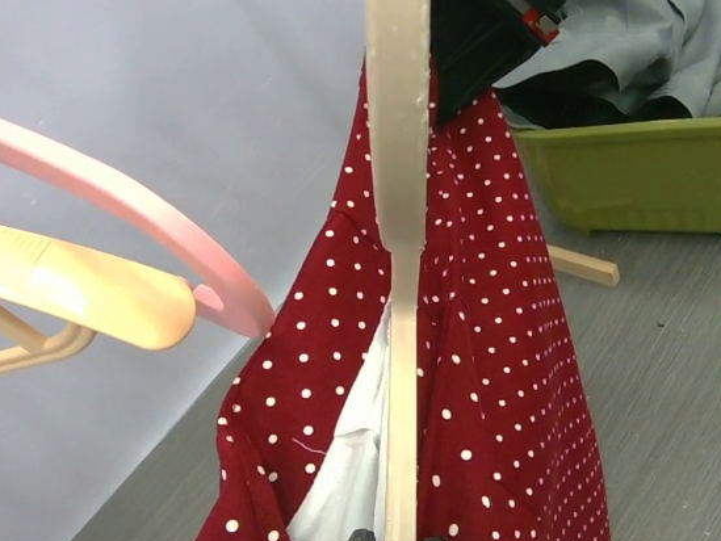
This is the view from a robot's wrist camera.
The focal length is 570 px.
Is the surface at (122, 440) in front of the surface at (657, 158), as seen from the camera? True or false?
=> false
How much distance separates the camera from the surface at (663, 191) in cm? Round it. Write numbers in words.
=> forty-two centimetres
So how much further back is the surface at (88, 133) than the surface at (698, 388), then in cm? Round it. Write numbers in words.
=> eighteen centimetres
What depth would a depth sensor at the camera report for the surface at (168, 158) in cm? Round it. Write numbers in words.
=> sixty-five centimetres
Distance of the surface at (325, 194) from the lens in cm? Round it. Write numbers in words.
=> seventy-two centimetres
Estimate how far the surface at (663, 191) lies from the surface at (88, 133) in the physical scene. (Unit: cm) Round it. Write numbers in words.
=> fifty-three centimetres
